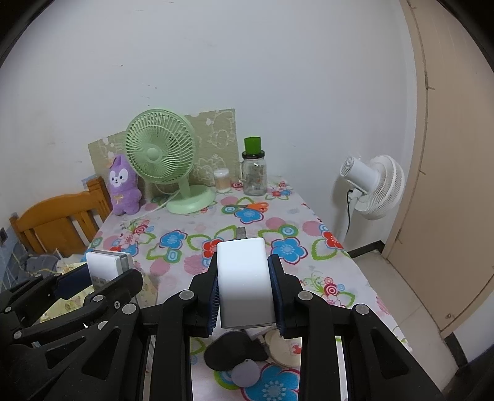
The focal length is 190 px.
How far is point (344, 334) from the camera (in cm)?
6.0
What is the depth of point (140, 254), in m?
0.422
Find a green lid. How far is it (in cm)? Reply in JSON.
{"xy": [253, 142], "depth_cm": 54.0}
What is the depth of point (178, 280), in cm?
35.0
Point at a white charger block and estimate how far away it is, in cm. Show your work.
Location: (244, 282)
Edge pixels: (218, 286), (270, 280)
Apparent span = sqrt((270 - 218)**2 + (286 - 280)**2) = 52 px
Real span ~ 2.5 cm
Depth = focal length * real span / apparent span = 190 * 2.5 / 52 = 9.1 cm
